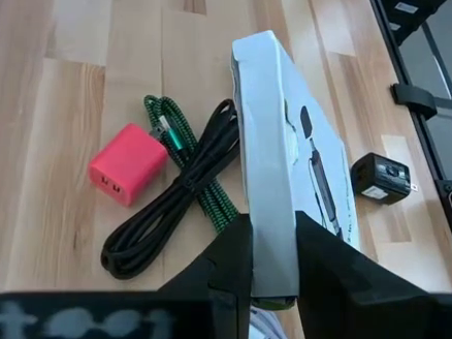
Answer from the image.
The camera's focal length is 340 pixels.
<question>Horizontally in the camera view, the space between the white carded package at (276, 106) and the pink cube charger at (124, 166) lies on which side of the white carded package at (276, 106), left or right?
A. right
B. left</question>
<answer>B. left</answer>
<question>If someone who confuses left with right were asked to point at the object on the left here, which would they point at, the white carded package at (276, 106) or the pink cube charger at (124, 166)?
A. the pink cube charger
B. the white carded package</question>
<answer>B. the white carded package</answer>
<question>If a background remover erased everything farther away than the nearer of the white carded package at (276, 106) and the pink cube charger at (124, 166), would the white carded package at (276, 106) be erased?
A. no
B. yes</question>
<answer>A. no</answer>
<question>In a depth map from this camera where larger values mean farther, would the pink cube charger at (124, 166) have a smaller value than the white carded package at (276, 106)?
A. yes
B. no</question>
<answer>B. no</answer>
